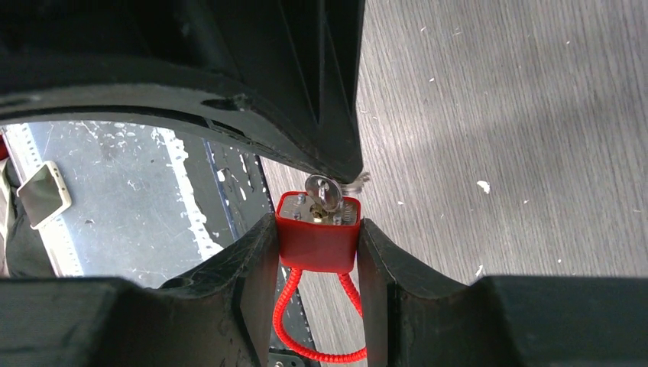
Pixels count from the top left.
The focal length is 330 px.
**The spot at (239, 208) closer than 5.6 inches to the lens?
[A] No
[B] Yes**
[A]

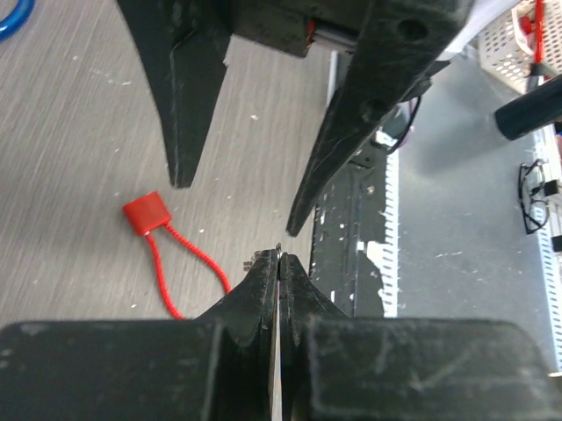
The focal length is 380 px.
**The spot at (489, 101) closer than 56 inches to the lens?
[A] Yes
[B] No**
[A]

